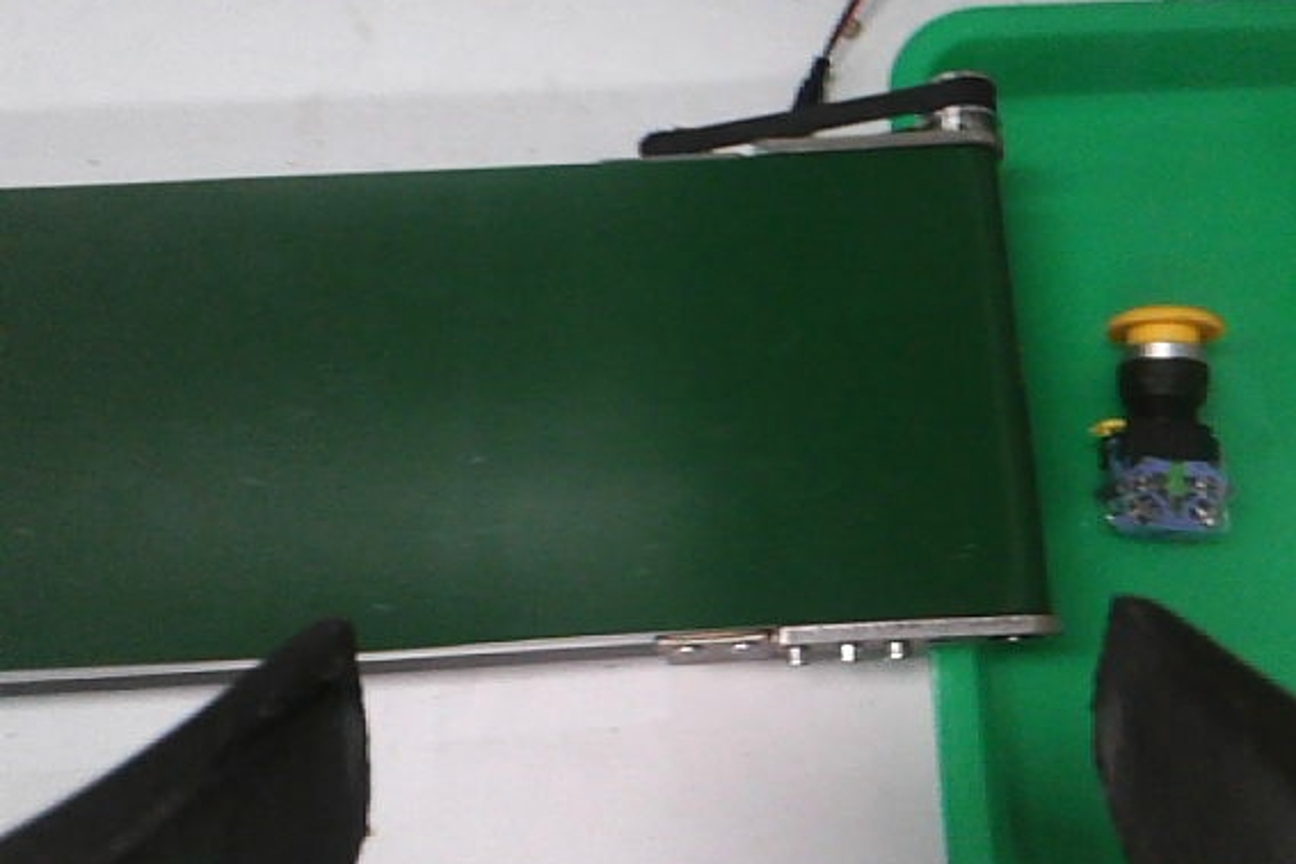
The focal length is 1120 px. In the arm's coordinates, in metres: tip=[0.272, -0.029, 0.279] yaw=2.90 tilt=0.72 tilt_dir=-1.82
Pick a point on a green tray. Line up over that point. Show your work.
Green tray: at (1246, 158)
Spot straight below the gripper: (744, 776)
Gap right in the picture: about 0.192 m
Gap up in the picture: about 0.217 m
Picture right, in the arm's axes = (cos(yaw), sin(yaw)) = (cos(2.90), sin(2.90)) = (-0.971, 0.239)
Picture up, in the arm's axes = (-sin(yaw), cos(yaw)) = (-0.239, -0.971)
Move = gap right * picture right + gap up * picture up = 0.192 * (-0.971, 0.239) + 0.217 * (-0.239, -0.971) = (-0.238, -0.165) m
Goal = tip + move = (0.272, -0.029) + (-0.238, -0.165) = (0.034, -0.194) m
Length of the move = sqrt((-0.238)^2 + (-0.165)^2) = 0.290 m
Lined up before moving (within 0.02 m)? 0.290 >= 0.02, so no
